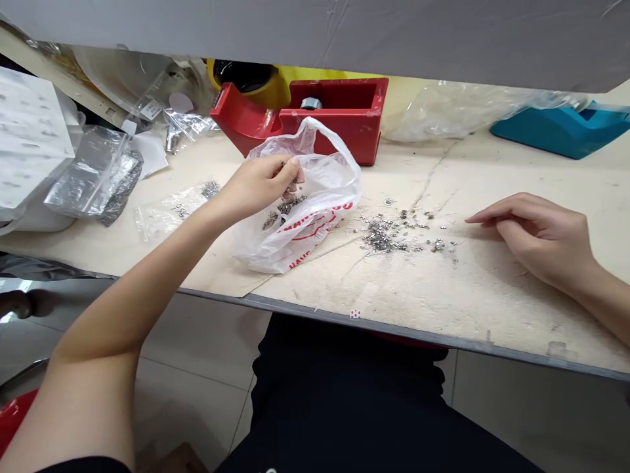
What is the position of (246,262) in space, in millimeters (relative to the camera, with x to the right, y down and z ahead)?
(-82, 42, 249)

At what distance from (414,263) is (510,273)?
104 mm

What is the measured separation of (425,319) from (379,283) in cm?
7.0

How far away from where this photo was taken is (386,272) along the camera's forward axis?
0.847ft

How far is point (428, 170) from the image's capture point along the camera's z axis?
286mm

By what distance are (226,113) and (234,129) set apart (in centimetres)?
2.1

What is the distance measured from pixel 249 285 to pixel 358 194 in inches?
8.23

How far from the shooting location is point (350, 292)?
258 millimetres

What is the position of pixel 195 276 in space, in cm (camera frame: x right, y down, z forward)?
(-17.3, 7.6, 30.1)

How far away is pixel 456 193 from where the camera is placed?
270 millimetres

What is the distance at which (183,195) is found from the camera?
33.6 cm

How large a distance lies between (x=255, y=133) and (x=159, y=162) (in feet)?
0.660

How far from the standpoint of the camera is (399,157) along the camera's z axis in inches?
11.72

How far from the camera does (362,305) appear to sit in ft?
0.827

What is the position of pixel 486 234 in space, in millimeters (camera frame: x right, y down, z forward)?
(208, -3, 251)

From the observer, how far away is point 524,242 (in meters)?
0.187

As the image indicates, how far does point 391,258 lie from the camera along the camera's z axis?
10.30 inches
